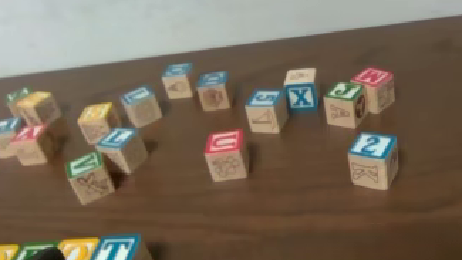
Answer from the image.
Measured side to side, is the wooden block near (374, 148) larger than 1.6 cm? Return JSON. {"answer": true}
Looking at the picture, what's the actual width of the cube near (226, 148) (cm)? No need to be exact. Return JSON. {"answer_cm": 3}
Distance of the wooden block near (374, 148) from the lens (cm)? No need to be exact. Return JSON. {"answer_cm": 34}
